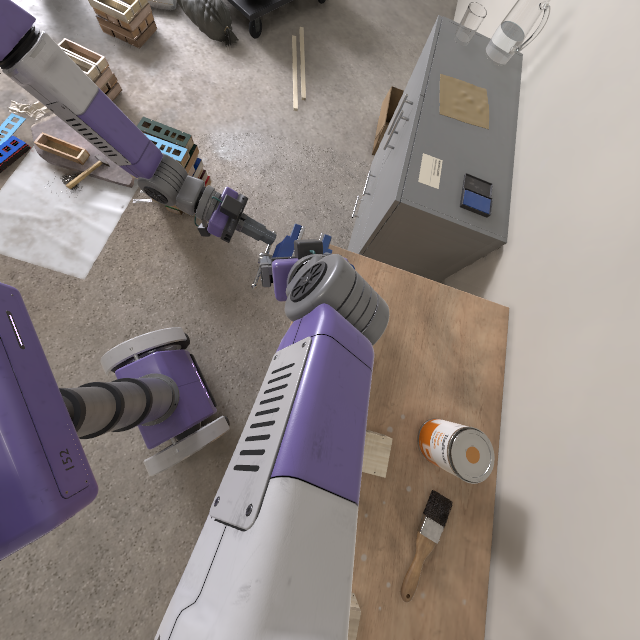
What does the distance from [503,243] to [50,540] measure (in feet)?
7.360

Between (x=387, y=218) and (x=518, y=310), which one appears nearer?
(x=518, y=310)

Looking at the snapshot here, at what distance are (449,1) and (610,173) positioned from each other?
3557 mm

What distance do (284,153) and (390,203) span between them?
132.3 cm

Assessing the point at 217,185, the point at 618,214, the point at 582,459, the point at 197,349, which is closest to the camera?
the point at 582,459

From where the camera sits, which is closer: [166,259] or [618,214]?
[618,214]

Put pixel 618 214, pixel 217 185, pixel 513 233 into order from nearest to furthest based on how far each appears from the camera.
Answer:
pixel 618 214 < pixel 513 233 < pixel 217 185

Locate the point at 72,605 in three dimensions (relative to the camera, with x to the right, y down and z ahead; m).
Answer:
(-1.076, 1.241, 1.084)

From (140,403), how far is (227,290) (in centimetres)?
85.4

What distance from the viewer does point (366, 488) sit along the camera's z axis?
22.72 inches

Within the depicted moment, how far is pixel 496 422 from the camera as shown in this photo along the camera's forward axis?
67.0 centimetres

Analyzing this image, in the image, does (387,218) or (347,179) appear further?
(347,179)

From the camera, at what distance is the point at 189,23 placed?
1.900 m

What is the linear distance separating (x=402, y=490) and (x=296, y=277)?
0.600 m

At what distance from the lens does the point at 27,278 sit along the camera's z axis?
133.1 centimetres

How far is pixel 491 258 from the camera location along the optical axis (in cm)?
90.7

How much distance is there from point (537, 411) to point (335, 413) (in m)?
0.705

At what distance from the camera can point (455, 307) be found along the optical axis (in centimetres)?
72.7

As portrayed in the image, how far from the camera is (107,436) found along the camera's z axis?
1239mm

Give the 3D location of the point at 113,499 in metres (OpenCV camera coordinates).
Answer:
(-0.985, 0.856, 1.189)

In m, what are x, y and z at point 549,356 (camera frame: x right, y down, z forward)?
(0.557, 0.089, 0.605)

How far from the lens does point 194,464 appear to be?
4.191 ft

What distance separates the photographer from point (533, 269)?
0.723m
